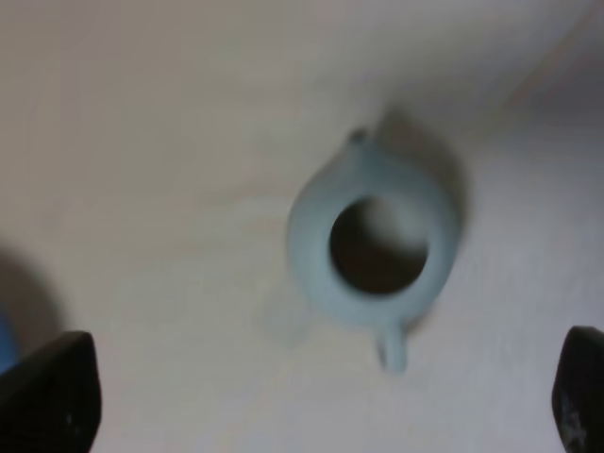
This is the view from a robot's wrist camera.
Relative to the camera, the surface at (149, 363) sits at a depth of 31.3 cm.
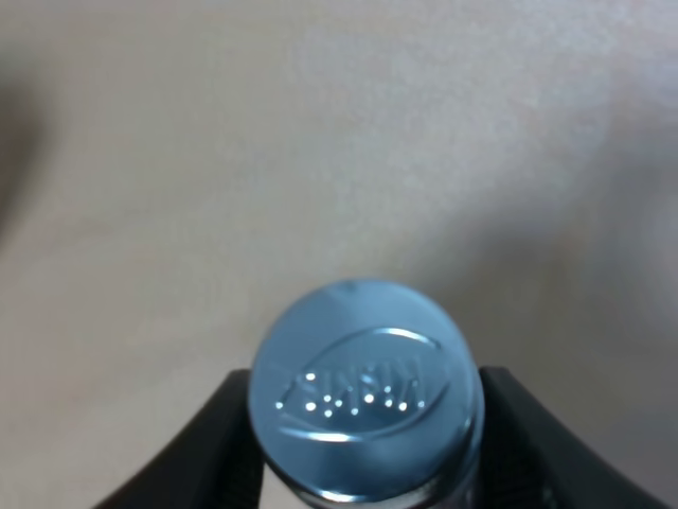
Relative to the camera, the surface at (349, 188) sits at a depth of 24.2 cm.
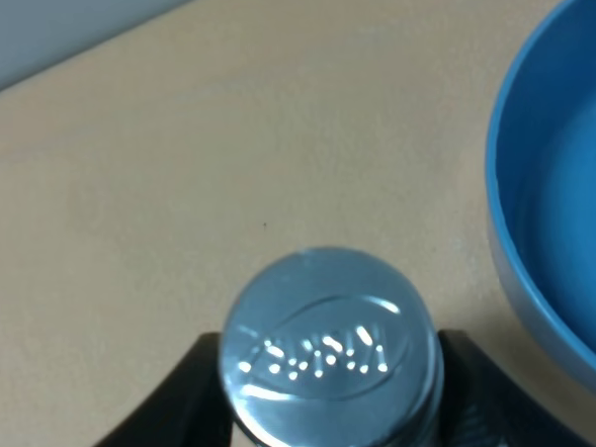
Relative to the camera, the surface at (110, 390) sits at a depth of 19.9 cm.
